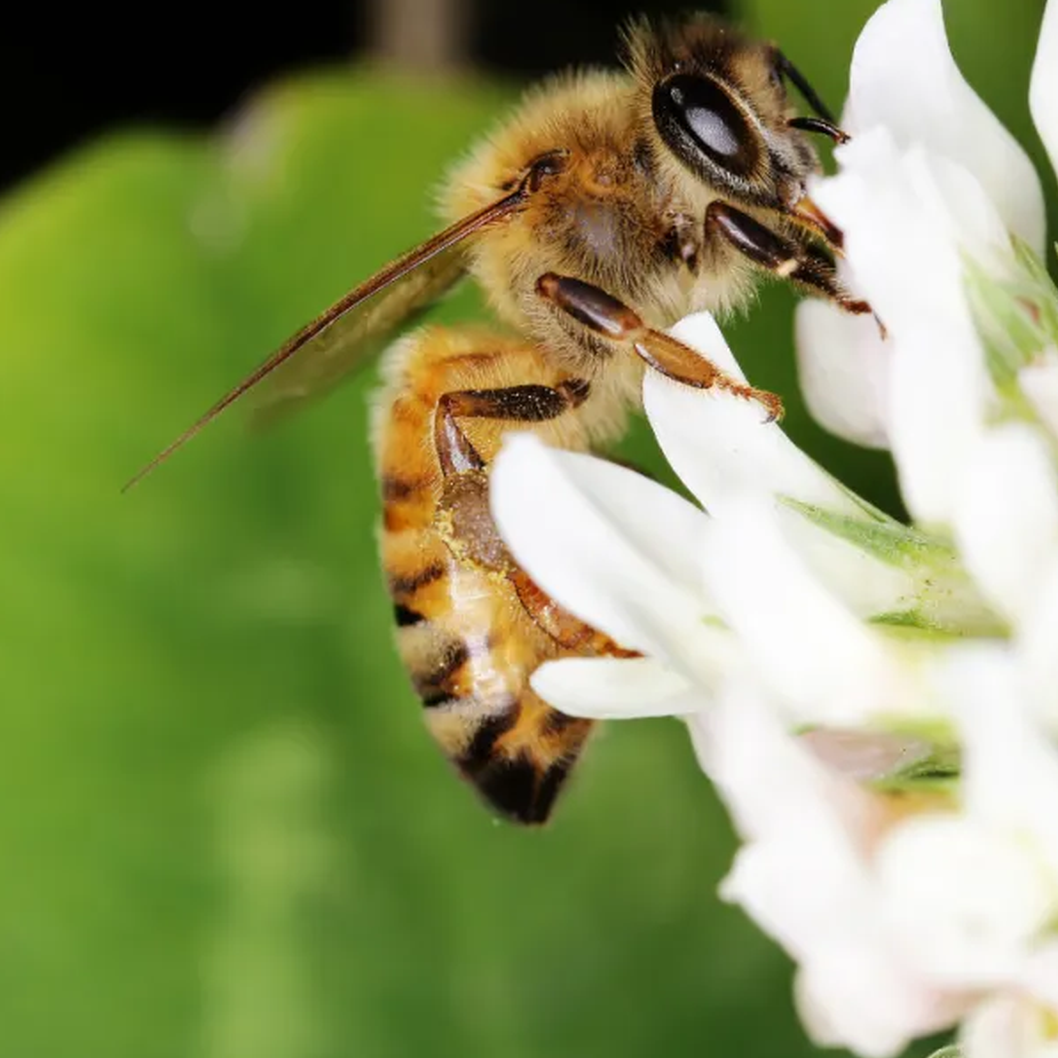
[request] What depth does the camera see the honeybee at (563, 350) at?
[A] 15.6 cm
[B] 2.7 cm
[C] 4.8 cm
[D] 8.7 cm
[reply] C
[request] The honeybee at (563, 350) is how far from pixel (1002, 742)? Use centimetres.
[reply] 1.3 cm
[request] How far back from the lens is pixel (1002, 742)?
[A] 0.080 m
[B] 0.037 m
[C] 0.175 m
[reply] B
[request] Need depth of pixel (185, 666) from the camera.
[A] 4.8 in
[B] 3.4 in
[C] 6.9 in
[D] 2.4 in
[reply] D
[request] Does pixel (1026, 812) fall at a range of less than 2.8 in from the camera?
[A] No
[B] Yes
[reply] B
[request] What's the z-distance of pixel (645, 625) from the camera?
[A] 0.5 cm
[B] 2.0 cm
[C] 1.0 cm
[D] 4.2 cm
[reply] D
